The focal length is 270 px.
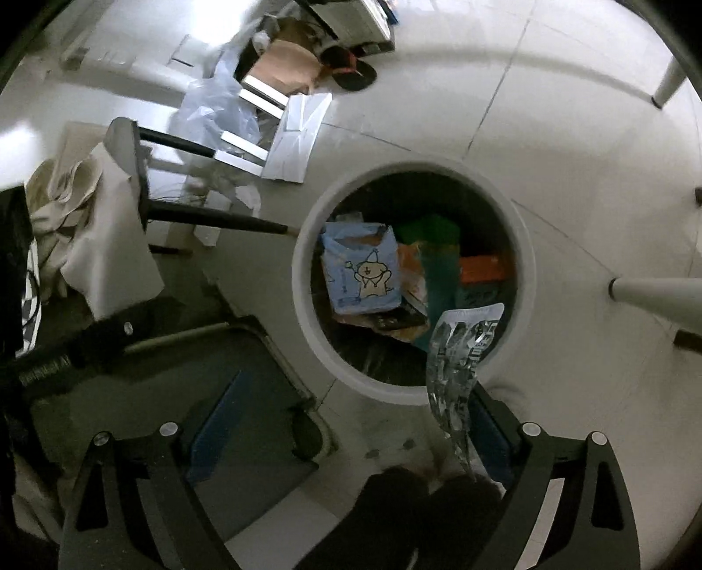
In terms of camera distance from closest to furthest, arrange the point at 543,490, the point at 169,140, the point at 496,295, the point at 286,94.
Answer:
the point at 543,490 → the point at 496,295 → the point at 169,140 → the point at 286,94

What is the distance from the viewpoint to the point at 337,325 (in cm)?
31.4

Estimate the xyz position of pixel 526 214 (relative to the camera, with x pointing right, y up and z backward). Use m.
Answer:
(0.309, 0.144, -0.385)

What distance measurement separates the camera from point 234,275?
709 millimetres

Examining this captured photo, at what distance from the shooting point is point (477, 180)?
19.2 cm

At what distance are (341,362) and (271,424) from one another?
352mm

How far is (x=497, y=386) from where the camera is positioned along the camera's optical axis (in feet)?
1.378

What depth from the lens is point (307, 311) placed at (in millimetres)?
287

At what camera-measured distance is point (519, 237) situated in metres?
0.181

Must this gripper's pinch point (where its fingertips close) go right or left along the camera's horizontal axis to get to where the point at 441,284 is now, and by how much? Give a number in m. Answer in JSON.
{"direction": "right", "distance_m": 0.098}

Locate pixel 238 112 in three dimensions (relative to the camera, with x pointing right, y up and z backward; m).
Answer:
(-0.281, 0.467, -0.527)

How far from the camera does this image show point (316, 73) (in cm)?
54.2

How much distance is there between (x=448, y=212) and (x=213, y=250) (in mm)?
725

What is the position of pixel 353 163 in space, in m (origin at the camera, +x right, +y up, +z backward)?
(0.010, 0.280, -0.524)

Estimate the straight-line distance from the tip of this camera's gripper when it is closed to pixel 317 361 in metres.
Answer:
0.477

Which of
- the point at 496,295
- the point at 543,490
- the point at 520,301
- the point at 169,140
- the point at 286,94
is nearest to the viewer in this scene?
the point at 543,490

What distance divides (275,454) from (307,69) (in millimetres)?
919

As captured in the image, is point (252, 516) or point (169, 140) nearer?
point (252, 516)

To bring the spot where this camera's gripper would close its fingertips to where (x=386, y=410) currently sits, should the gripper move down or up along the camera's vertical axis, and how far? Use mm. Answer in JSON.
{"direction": "down", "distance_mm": 185}

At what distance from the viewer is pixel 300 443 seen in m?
0.538

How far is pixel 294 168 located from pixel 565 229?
58.2cm

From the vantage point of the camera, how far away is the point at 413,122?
461 millimetres

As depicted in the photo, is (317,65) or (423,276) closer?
(423,276)

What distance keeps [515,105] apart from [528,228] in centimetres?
26.1

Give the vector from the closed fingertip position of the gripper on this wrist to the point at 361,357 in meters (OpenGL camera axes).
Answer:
(0.013, -0.034, -0.181)

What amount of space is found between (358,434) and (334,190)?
19.67 inches

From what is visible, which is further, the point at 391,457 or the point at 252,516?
the point at 391,457
